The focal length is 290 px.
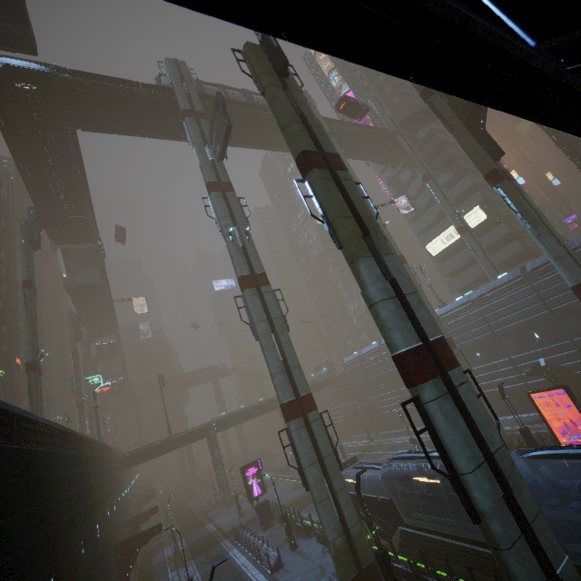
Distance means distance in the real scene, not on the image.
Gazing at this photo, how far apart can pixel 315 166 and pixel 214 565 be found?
16.2 metres

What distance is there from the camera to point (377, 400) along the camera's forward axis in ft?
168

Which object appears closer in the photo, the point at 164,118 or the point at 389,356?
the point at 164,118

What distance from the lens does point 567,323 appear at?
27688 millimetres

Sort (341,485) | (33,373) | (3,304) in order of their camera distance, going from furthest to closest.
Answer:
(3,304) → (33,373) → (341,485)

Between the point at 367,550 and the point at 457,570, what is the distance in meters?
4.48

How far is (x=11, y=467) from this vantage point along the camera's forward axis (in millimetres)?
8500

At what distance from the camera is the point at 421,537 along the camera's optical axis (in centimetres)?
1516

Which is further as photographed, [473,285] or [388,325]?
[473,285]

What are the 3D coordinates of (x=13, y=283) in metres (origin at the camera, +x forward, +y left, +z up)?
(42.41, 40.48, 0.99)

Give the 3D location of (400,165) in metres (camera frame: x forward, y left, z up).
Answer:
(53.25, -20.22, 22.88)

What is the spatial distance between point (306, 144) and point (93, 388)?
7445cm

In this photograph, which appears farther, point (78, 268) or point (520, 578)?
point (78, 268)

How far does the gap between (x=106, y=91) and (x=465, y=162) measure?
50.0 m

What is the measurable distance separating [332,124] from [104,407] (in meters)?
83.5

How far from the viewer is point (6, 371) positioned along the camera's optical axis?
3744cm

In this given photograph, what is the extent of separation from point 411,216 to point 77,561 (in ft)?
187

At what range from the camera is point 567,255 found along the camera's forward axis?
17.8 m

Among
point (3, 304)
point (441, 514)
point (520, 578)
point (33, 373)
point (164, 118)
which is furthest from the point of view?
point (3, 304)

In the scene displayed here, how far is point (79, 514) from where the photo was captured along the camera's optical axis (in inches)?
589

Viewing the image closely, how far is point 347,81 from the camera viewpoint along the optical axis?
61062 millimetres

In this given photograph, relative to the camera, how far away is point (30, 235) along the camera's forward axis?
108 feet

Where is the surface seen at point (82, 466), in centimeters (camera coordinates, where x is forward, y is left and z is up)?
(1744, 1251, -1054)
